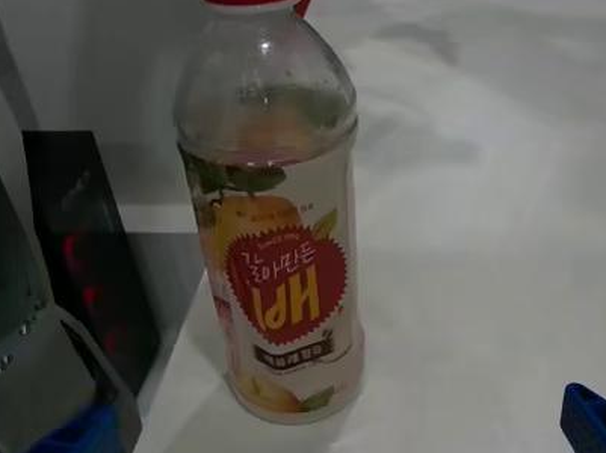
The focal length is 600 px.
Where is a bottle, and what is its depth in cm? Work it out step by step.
Location: (265, 130)
Endpoints: (186, 171), (350, 166)
Span in the image = sqrt((350 - 186)**2 + (171 - 166)**2) = 164 px
Physical span ~ 5.7 cm
Distance from the camera = focal length * physical span / span in the image = 600 * 5.7 / 164 = 20.9 cm
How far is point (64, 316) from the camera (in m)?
0.480
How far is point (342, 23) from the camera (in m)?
0.751
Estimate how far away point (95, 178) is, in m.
1.077
